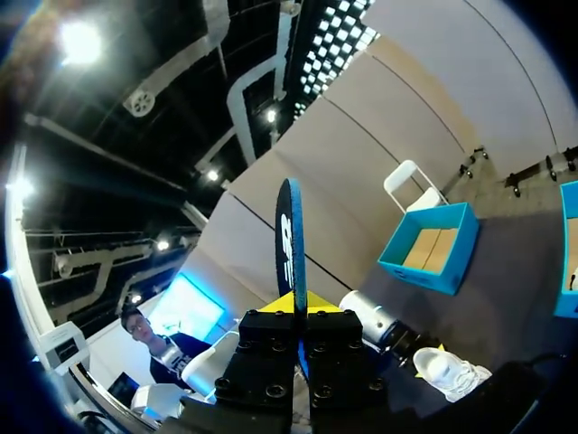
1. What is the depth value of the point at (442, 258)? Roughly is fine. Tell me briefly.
The point at (442, 258) lies at roughly 61 cm from the camera.
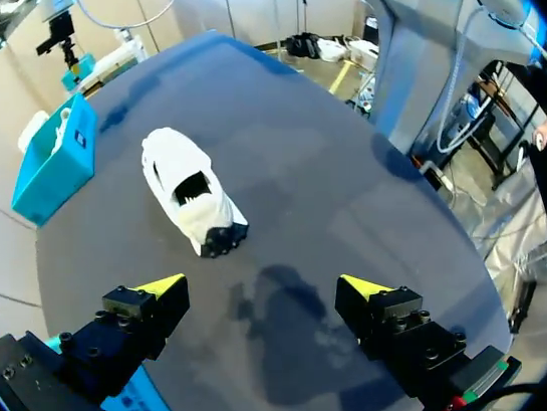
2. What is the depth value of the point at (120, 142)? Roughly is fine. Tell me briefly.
The point at (120, 142) lies at roughly 45 cm from the camera.
